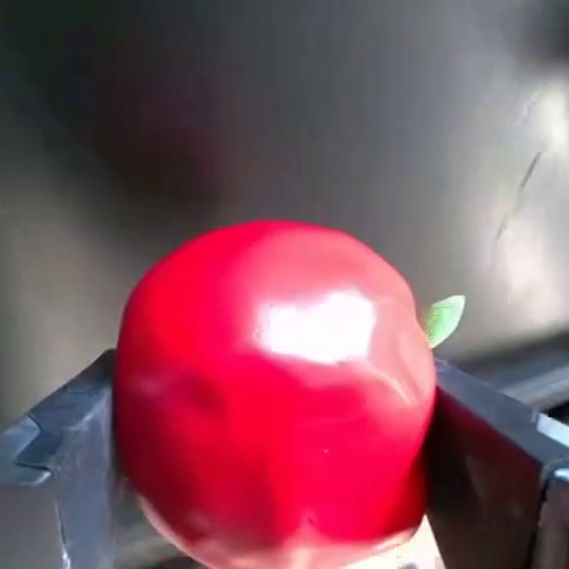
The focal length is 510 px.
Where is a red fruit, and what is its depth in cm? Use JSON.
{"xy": [271, 392], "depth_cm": 7.4}
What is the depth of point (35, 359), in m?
0.161
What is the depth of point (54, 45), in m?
0.112
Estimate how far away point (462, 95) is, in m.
0.159
